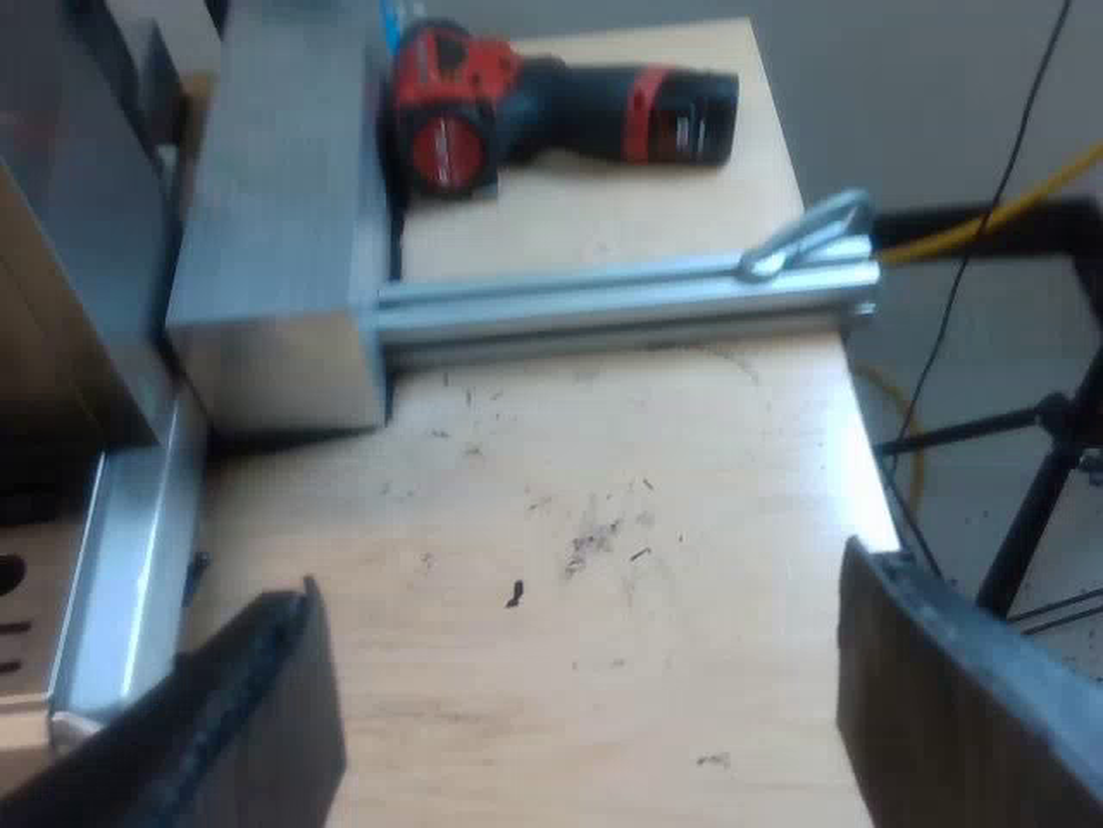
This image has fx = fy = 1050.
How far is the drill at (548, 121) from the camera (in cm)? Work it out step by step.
True span ≈ 18.7 cm
Edge pixels: (385, 103), (731, 142)
Apparent span = √((731 − 385)² + (142 − 103)²) = 348 px
Distance from the camera = focal length × true span ÷ apparent span = 1050 × 18.7 ÷ 348 = 56.4 cm
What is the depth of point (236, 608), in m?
0.447
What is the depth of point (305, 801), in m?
0.103
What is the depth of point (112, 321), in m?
0.395
